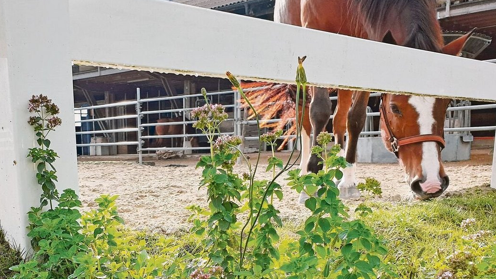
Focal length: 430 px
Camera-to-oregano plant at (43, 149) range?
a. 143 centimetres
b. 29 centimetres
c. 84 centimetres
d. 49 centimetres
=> c
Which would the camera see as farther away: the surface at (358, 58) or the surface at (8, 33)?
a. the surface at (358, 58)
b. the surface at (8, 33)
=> a
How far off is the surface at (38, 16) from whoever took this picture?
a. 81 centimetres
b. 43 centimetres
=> a
